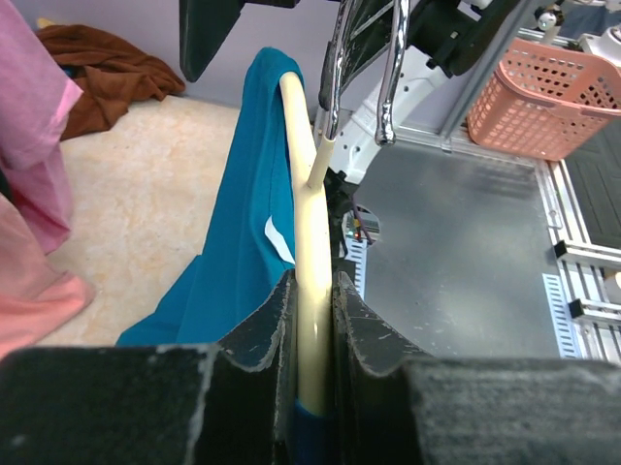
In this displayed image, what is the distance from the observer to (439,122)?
33.46 inches

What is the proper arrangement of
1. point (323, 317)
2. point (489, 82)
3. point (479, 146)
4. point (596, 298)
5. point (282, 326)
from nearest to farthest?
point (282, 326) < point (323, 317) < point (596, 298) < point (489, 82) < point (479, 146)

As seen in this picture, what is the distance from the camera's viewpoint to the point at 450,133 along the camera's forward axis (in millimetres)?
855

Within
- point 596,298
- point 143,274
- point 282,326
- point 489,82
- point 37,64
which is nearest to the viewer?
point 282,326

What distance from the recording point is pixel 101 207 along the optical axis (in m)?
0.641

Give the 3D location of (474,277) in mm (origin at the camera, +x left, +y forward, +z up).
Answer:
(-288, 682, -80)

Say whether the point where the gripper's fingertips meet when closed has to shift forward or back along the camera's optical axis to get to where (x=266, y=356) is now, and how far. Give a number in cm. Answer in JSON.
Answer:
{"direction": "back", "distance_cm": 7.8}

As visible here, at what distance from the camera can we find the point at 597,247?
73.2 centimetres

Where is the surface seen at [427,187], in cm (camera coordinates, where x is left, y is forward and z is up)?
(-23.2, 78.4, 9.5)

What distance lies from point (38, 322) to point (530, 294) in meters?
0.781

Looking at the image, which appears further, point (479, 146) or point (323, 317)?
point (479, 146)

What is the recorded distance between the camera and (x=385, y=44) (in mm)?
235

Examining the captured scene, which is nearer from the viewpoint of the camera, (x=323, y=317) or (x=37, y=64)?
(x=323, y=317)

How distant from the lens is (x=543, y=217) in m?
0.788

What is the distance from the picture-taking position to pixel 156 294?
578 mm

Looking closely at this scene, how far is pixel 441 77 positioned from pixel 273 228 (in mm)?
413

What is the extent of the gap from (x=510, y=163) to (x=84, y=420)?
0.971m

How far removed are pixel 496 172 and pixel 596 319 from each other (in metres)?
0.351

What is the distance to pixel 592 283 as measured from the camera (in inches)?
27.99

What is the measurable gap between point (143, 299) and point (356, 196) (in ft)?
1.371

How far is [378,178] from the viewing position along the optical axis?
0.774 meters

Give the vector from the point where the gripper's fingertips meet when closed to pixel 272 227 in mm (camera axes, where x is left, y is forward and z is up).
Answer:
(23, 44, 22)

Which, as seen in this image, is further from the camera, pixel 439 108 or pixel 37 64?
pixel 439 108

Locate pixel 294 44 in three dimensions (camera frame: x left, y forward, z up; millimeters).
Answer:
(41, 737, 370)

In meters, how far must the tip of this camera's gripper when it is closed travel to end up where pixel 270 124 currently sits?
0.101

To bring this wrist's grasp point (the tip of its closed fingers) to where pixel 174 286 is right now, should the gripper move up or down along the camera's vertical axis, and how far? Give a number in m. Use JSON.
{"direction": "down", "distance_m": 0.059}

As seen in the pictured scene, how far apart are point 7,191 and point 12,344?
0.211 m
